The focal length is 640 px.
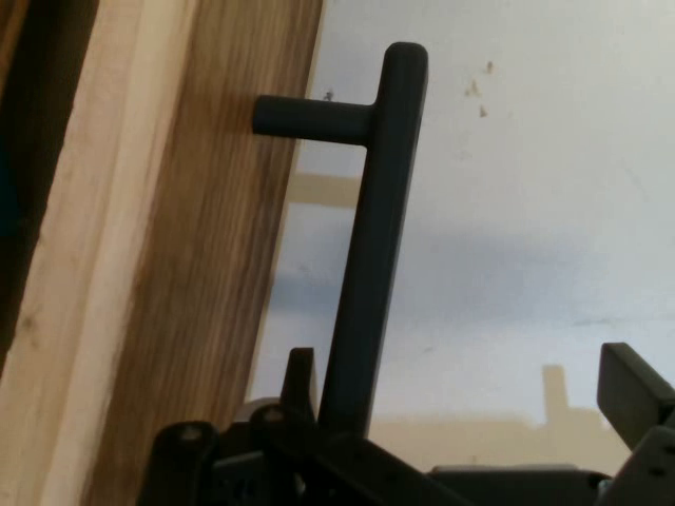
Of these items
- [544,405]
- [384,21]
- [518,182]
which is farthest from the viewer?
[384,21]

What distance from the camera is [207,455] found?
0.114m

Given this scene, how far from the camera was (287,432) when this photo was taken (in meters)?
0.119

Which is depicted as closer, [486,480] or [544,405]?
[486,480]

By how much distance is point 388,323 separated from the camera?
0.852 ft

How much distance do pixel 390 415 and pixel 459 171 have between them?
104 millimetres

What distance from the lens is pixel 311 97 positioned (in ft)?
0.944

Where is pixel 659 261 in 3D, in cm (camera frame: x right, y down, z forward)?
(12.2, 0.4, 24.5)

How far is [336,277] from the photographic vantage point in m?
0.268

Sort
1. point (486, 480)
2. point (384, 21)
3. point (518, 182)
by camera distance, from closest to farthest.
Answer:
point (486, 480)
point (518, 182)
point (384, 21)

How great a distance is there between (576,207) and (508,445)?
0.097 meters

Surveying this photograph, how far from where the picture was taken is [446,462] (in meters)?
0.244

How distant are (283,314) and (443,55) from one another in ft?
0.436

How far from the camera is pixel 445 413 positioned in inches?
9.75

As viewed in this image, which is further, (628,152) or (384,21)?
(384,21)

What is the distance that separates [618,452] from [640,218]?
0.089 m

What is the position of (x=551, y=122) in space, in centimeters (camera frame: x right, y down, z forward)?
(8.8, -5.4, 26.5)

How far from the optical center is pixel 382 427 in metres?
0.251

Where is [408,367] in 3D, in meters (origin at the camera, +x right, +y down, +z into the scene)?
(0.028, 0.046, 0.254)

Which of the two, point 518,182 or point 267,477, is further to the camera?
point 518,182

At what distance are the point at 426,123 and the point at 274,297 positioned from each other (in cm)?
9.9

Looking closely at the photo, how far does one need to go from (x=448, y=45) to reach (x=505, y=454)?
17.2cm

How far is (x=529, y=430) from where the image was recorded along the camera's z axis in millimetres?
240
